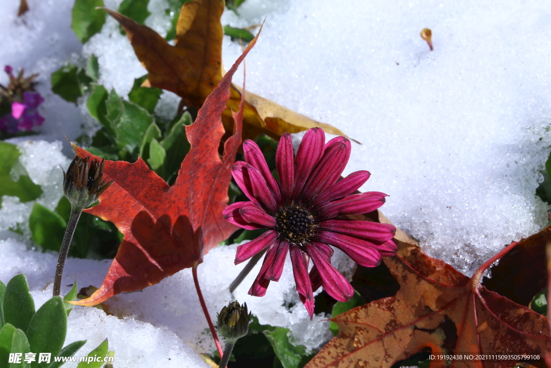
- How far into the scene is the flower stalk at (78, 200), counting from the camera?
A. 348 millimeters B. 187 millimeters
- B. 187 millimeters
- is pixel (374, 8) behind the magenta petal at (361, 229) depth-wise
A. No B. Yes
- B. Yes
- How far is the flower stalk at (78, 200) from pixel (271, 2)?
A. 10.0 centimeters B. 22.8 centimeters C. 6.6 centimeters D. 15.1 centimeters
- D. 15.1 centimeters
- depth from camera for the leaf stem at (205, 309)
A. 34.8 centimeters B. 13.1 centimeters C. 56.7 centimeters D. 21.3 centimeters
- D. 21.3 centimeters
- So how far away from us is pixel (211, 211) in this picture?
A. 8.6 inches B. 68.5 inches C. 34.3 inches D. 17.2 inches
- A. 8.6 inches
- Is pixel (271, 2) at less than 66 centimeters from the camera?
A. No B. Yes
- B. Yes
